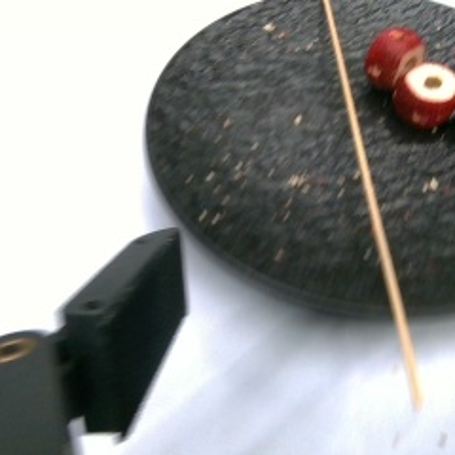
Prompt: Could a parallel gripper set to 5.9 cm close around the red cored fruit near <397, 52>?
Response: yes

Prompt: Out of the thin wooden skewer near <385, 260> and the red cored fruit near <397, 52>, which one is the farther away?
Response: red cored fruit

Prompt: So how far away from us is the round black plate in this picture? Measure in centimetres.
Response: 19.5

